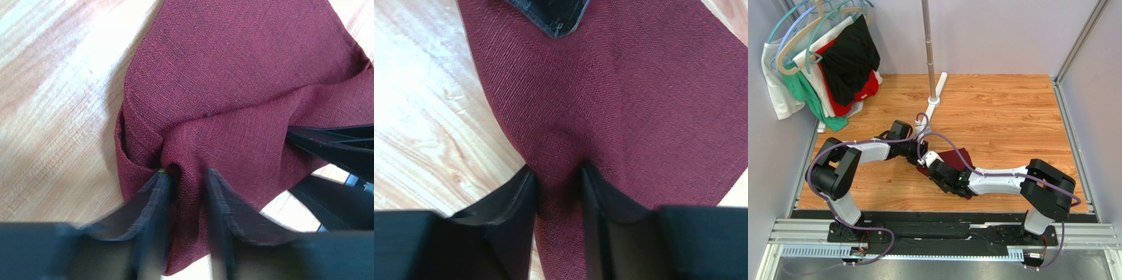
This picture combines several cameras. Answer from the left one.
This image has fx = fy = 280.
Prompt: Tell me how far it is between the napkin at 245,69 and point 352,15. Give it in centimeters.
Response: 13.9 centimeters

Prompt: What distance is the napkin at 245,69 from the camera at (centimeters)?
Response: 18.0 centimeters

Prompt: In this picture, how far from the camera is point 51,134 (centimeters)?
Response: 12.4 centimeters

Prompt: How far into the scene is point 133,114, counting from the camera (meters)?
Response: 0.138 meters

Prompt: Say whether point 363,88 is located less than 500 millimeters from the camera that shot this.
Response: Yes

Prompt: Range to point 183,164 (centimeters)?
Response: 14.0 centimeters

